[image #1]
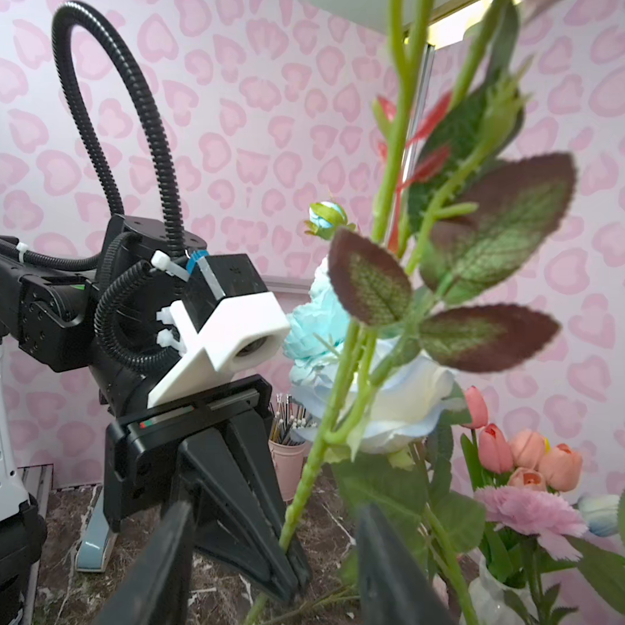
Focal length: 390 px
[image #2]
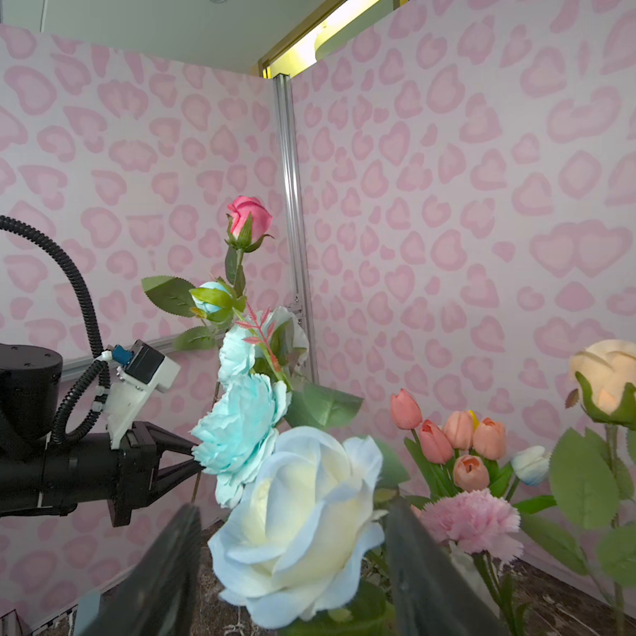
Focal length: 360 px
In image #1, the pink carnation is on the right.
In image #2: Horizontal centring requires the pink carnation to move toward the left.
